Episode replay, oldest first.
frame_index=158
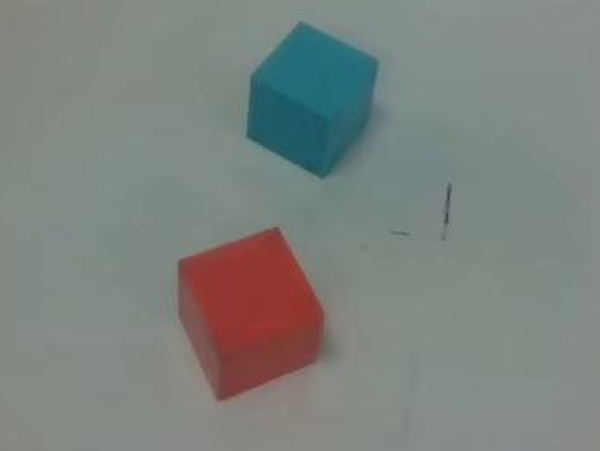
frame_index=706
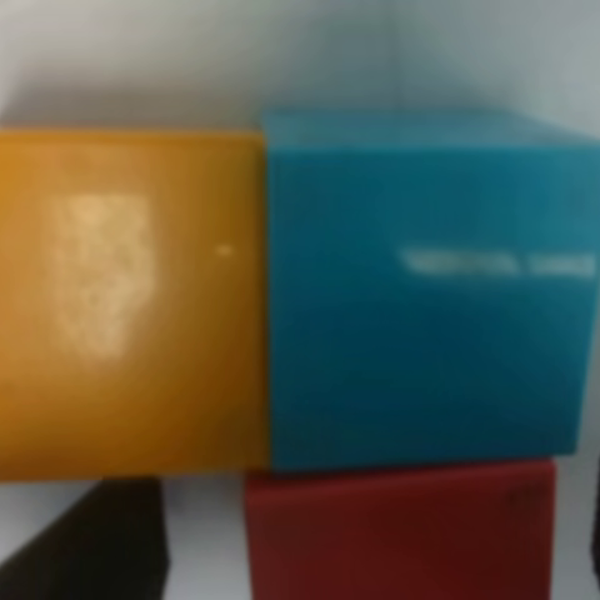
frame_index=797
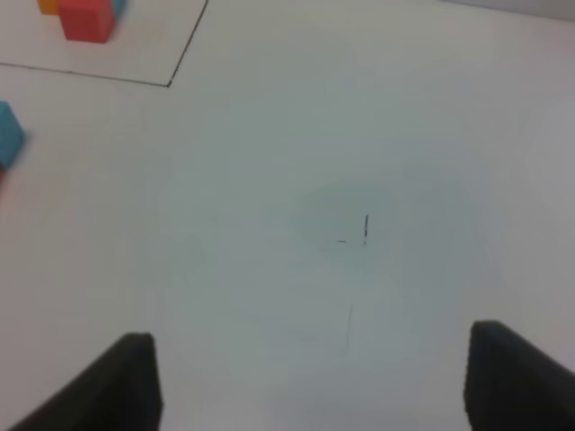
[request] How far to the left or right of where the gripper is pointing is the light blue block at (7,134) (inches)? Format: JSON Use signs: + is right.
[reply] {"right_in": -8.5}
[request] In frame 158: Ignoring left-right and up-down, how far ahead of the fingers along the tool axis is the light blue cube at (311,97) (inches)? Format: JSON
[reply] {"answer_in": 11.6}
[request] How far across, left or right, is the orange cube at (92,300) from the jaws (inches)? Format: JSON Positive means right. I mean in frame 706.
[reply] {"right_in": -1.3}
